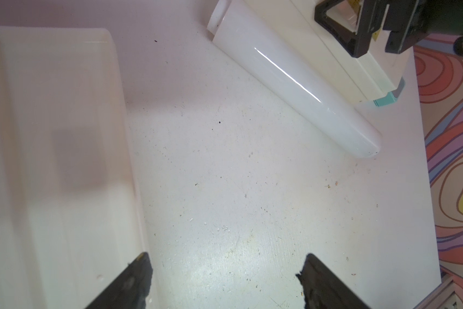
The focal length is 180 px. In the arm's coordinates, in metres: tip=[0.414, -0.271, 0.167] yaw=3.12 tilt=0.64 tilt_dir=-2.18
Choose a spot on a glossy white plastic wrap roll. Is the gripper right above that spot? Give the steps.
Glossy white plastic wrap roll: at (247, 40)
Where the gripper would land: (179, 209)
Gap right in the picture ≈ 0.074 m
Gap up in the picture ≈ 0.195 m
Picture right, in the arm's axes = (cos(yaw), sin(yaw)) = (cos(3.12), sin(3.12)) = (-1.000, 0.022)
Picture up, in the arm's axes = (-sin(yaw), cos(yaw)) = (-0.022, -1.000)
Move = gap right × picture right + gap up × picture up = 0.074 × (-1.000, 0.022) + 0.195 × (-0.022, -1.000) = (-0.078, -0.193) m
Target = tip + move = (0.414, -0.271) + (-0.078, -0.193) = (0.336, -0.464) m
Distance to move = √((-0.078)² + (-0.193)²) = 0.208 m
Lined up (within 0.02 m)? 0.208 ≥ 0.02, so no
